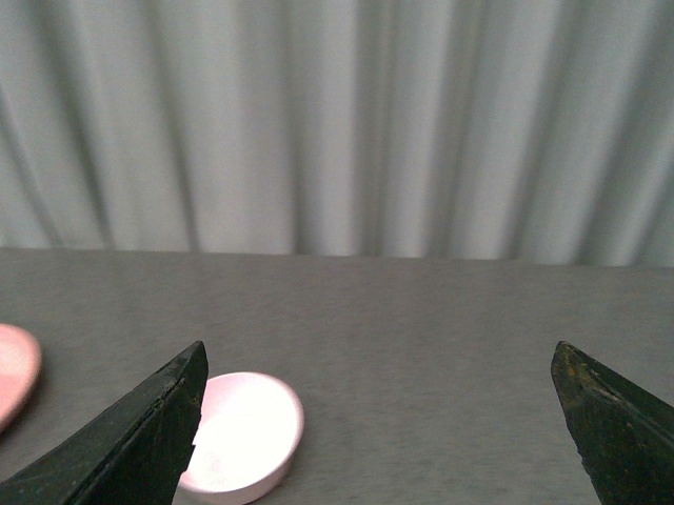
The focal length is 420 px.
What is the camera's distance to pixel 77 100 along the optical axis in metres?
0.592

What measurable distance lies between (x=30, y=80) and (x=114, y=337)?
0.357 m

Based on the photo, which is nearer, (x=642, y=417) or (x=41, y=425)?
(x=642, y=417)

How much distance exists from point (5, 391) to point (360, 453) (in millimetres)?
372

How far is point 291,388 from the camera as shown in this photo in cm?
45.8

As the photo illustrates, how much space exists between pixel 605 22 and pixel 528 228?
0.321 metres

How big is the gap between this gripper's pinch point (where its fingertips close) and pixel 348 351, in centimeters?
41.8

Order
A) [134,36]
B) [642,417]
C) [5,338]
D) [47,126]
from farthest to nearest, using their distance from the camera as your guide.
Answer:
[47,126], [134,36], [5,338], [642,417]

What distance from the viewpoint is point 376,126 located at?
0.643 meters

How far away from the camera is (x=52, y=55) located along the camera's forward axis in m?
0.553

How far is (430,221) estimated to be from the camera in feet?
2.309

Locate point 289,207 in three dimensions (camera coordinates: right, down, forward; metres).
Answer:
(-0.078, -0.081, 0.682)

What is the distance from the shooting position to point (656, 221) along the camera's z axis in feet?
2.214

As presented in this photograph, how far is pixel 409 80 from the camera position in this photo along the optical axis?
23.61 inches

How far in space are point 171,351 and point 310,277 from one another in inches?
9.02

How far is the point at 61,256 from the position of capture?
27.16 inches

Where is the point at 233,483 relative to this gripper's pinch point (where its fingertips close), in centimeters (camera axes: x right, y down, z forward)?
(-9.7, 17.2, 25.7)

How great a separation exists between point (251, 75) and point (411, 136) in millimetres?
247

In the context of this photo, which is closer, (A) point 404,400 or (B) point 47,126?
(A) point 404,400

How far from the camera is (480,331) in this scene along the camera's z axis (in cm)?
54.6

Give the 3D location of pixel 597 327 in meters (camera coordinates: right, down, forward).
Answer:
(0.352, 0.095, 0.562)

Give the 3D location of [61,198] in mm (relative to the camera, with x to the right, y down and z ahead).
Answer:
(-425, -92, 640)

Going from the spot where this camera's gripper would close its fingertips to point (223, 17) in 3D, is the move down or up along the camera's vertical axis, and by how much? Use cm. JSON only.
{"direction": "up", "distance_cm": 32.2}

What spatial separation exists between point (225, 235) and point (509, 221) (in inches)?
18.63

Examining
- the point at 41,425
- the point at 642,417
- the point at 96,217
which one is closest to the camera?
the point at 642,417

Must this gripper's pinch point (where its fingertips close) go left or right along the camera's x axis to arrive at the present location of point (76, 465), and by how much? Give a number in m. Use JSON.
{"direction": "left", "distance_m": 0.047}

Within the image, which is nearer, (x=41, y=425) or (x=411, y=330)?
(x=41, y=425)
